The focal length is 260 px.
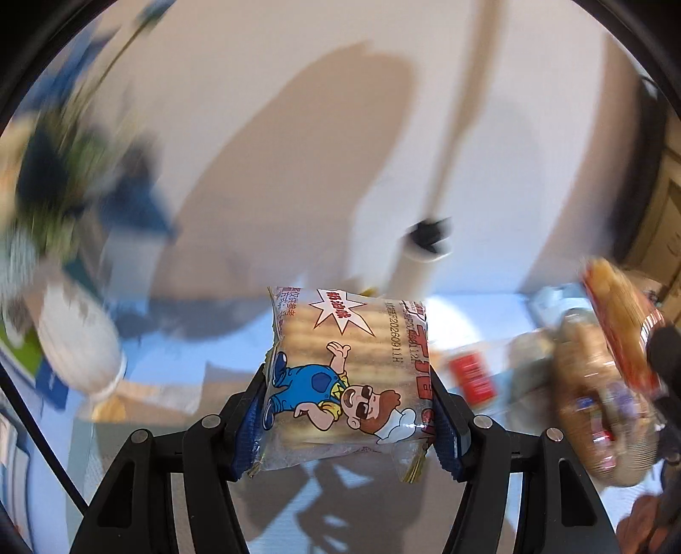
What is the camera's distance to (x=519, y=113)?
0.630 ft

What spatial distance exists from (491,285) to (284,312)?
0.382 metres

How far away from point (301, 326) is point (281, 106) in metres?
0.192

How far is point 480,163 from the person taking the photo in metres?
0.237

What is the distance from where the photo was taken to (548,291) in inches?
13.12

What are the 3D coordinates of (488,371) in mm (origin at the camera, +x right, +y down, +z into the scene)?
(161, 83, 249)

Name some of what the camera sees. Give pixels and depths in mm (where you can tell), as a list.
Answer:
- cartoon-printed biscuit packet (347, 375): 90 mm
- white desk lamp (421, 255): 231 mm
- white vase (78, 341)
- red biscuit pack (470, 376): 229 mm

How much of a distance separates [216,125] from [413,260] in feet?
0.723

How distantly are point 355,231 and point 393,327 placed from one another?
0.632 ft

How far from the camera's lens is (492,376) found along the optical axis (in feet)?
0.803

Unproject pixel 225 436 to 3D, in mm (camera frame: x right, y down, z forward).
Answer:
(-37, 44, 68)

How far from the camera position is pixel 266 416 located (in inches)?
3.28

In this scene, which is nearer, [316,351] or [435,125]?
[316,351]

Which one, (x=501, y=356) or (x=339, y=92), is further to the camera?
(x=501, y=356)

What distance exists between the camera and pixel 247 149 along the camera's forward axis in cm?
19.8

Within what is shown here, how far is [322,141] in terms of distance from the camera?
206mm

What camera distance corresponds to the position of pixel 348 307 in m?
0.111

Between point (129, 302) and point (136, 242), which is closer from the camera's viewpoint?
point (136, 242)
